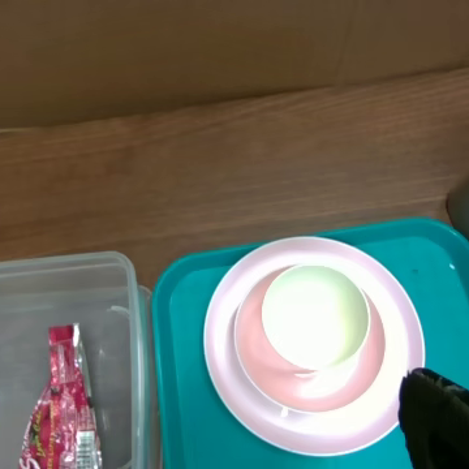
[request] To reach the red snack wrapper, does the pink plate @ (325, 434) need to go left or right, judging by the image?
[reply] left
[request] Direction check: does moving the small white cup to the red snack wrapper mean going left or right in the image?
[reply] left
[request] From what you can see, is the small white cup too wide to fit between fingers opened to 160 mm? (Y/N)
[reply] N
[request] Down or up: in the picture, where is the small white cup compared with the pink plate @ (325, 434)?
[reply] up
[request] If the red snack wrapper were slid to the small white cup, which way would it move in the image, down or up?
[reply] up
